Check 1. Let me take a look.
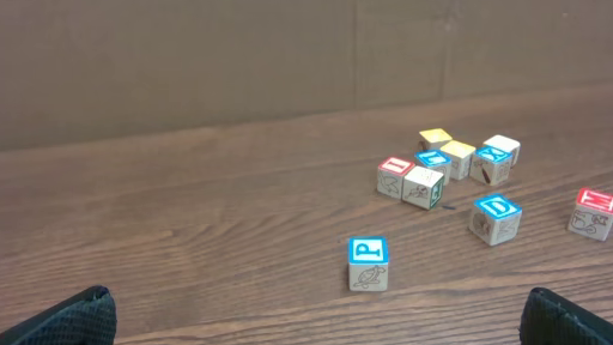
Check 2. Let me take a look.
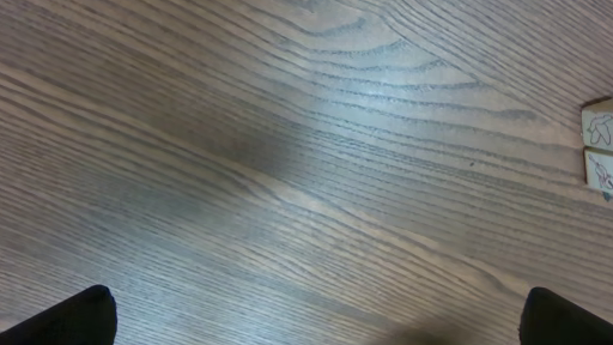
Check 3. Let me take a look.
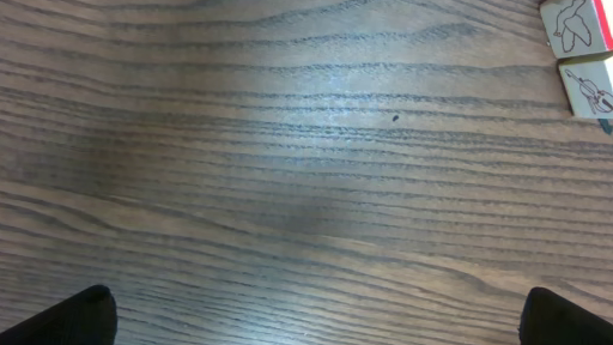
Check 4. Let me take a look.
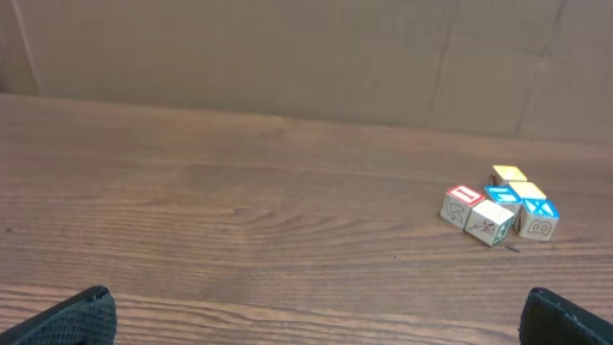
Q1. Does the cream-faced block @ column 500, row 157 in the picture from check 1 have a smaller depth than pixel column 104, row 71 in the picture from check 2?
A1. no

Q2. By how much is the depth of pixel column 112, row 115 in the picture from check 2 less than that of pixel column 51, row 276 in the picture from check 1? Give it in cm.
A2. 10.0 cm

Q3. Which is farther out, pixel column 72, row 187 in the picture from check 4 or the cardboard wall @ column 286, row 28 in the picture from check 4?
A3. the cardboard wall @ column 286, row 28 in the picture from check 4

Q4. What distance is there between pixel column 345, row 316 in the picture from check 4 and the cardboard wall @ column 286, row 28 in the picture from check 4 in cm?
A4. around 41.3 cm

